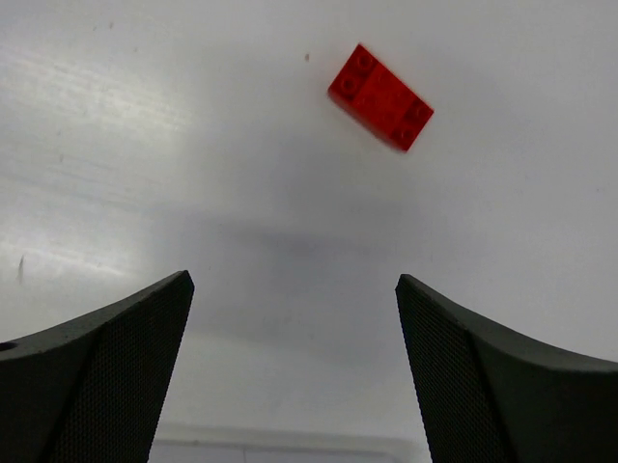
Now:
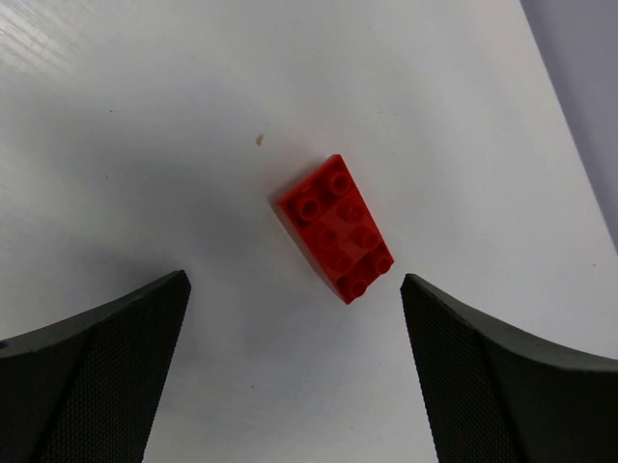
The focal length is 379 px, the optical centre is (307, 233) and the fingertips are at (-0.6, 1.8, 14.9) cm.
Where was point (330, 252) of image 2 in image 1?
[377, 113]
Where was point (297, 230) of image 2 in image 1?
[348, 104]
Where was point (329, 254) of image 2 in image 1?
[376, 114]
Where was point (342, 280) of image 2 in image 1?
[394, 132]
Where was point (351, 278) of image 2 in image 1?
[400, 128]
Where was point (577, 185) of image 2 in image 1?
out of view
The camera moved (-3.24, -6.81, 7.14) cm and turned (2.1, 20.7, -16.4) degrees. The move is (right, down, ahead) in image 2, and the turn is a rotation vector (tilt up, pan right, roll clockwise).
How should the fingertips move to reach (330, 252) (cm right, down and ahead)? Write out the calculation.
In image 1: (377, 113)
Lens distortion: small
With the camera's turn undone = (377, 113) rotated by (-2.1, -20.7, 16.4) degrees = (269, 134)
Parallax in y = 134 − 252 = -118 px
Pixels from centre = 134 − 233 = -99 px
Depth = (focal length × move down − pixels from centre × move ahead) / parallax = (379 × (-6.81) − (-99) × 7.14) / (-118) = (-2580.99 − (-706.86)) / (-118) = -1874.13 / (-118) = 15.9 cm
Right of the camera = (x − centre x) × depth / focal length = (330 − 307) × 15.9 / 379 = 1.0 cm
Down from the camera = (y − centre y) × depth / focal length = (252 − 233) × 15.9 / 379 = 0.8 cm
Offset = (right, down, depth) − fingertips = (1.0, 0.8, 15.9) − (-0.6, 1.8, 14.9) = (1.6, -1.0, 1.0) cm
Between the fingers? maybe
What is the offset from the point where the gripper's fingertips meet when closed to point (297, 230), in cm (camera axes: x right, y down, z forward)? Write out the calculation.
In image 1: (348, 104)
Lens distortion: small
With the camera's turn undone = (348, 104) rotated by (-2.1, -20.7, 16.4) degrees = (245, 115)
Parallax in y = 115 − 230 = -115 px
Pixels from centre = 115 − 233 = -118 px
Depth = (focal length × move down − pixels from centre × move ahead) / parallax = (379 × (-6.81) − (-118) × 7.14) / (-115) = (-2580.99 − (-842.52)) / (-115) = -1738.47 / (-115) = 15.1 cm
Right of the camera = (x − centre x) × depth / focal length = (297 − 307) × 15.1 / 379 = -0.4 cm
Down from the camera = (y − centre y) × depth / focal length = (230 − 233) × 15.1 / 379 = -0.1 cm
Offset = (right, down, depth) − fingertips = (-0.4, -0.1, 15.1) − (-0.6, 1.8, 14.9) = (0.2, -1.9, 0.2) cm
Between the fingers? no
